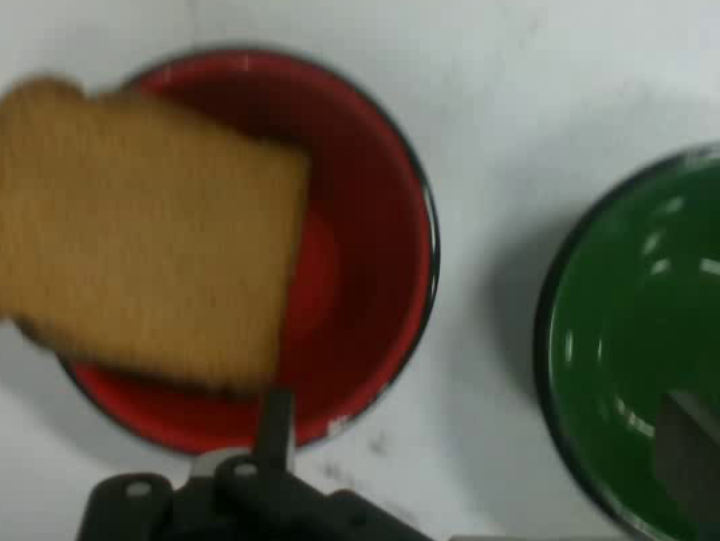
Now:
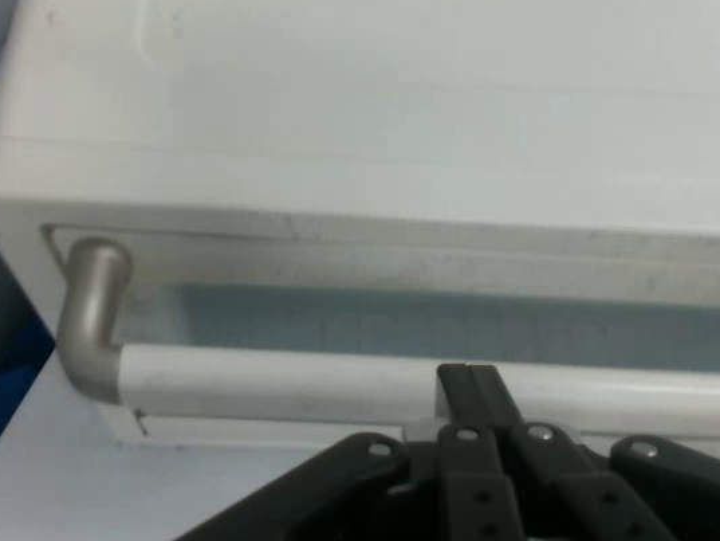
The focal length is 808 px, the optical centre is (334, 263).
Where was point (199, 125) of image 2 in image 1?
out of view
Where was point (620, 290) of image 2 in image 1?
out of view
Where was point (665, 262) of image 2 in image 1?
out of view
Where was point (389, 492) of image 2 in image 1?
moved
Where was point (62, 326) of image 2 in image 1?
out of view
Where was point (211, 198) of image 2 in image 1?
out of view
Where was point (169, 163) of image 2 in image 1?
out of view
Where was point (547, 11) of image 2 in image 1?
out of view
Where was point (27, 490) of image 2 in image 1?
out of view
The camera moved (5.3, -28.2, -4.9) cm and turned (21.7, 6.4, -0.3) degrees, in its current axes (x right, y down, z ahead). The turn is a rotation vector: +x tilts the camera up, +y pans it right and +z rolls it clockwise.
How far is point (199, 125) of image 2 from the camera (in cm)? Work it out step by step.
Same point in image 1: out of view, so can't triangulate
Depth by eye ≈ 26.4 cm
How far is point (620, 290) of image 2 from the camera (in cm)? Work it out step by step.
Same point in image 1: out of view, so can't triangulate
Depth by eye ≈ 28.7 cm
